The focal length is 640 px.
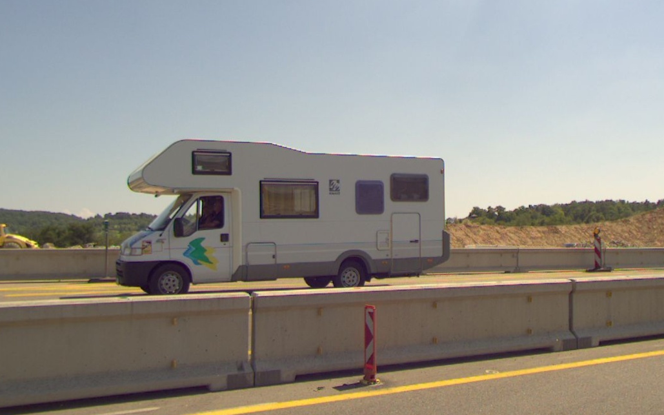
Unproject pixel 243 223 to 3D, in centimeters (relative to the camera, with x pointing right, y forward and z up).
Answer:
(-170, 1244, -30)

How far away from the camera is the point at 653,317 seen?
8339mm

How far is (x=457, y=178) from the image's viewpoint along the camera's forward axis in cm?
1440

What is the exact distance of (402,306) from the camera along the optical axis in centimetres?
657

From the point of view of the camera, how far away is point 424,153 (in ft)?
46.2

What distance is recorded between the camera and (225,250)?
12.3 meters

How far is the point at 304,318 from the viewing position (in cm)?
611

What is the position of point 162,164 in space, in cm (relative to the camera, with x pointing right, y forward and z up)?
(-359, 1375, 89)

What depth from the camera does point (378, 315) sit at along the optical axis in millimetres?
6289

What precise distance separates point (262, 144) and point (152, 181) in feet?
9.26

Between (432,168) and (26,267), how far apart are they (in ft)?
33.4

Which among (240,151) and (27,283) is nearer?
(240,151)

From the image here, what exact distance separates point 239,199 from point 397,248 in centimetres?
365

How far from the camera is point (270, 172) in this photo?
1261cm

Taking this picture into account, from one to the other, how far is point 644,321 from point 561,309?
153cm

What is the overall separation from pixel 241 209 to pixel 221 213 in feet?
3.28

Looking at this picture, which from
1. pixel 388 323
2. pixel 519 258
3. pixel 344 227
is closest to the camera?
pixel 388 323

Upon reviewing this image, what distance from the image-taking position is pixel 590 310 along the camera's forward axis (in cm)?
780

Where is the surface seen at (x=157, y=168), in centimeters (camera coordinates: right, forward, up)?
(-371, 1380, 81)

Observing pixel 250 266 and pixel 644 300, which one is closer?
pixel 644 300

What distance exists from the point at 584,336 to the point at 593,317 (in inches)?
14.7

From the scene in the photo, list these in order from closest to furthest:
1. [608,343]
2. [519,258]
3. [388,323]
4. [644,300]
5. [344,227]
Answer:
[388,323]
[608,343]
[644,300]
[344,227]
[519,258]

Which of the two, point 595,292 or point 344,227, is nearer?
point 595,292
